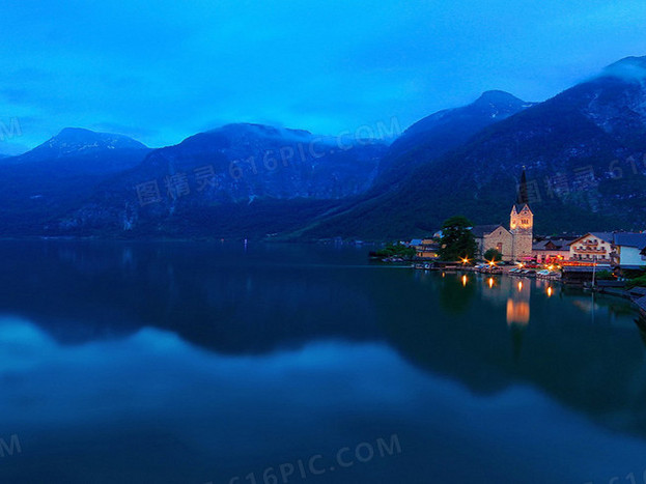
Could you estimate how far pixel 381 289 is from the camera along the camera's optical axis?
188ft

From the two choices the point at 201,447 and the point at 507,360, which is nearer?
the point at 201,447

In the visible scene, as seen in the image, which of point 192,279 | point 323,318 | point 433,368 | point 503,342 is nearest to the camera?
point 433,368

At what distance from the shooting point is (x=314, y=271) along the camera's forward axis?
3088 inches

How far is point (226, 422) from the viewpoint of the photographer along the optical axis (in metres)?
17.4

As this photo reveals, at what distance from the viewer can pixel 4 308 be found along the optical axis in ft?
131

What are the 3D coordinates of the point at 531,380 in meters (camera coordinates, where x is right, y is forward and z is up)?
(8.84, 23.71, -5.96)

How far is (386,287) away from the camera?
195 feet

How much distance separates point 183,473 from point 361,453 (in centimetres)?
504

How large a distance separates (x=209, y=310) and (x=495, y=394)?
25357 millimetres

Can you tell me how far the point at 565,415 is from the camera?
19.4 m

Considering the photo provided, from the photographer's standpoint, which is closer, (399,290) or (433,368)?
(433,368)

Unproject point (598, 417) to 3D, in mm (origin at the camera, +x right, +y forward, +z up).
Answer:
(9516, 19436, -6102)

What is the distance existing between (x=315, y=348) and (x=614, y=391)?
538 inches

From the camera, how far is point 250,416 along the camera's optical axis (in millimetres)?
18106

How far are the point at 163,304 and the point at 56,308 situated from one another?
8.31m

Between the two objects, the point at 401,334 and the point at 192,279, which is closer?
the point at 401,334

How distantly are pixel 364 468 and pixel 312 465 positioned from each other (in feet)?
4.60

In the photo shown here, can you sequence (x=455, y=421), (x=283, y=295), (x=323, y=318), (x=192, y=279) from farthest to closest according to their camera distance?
(x=192, y=279), (x=283, y=295), (x=323, y=318), (x=455, y=421)

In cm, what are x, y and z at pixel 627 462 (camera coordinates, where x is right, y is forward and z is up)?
(849, 1575, -621)

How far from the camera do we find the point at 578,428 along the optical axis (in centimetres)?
1816

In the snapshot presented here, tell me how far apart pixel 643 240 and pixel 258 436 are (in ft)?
207

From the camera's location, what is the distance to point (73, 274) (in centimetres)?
6943
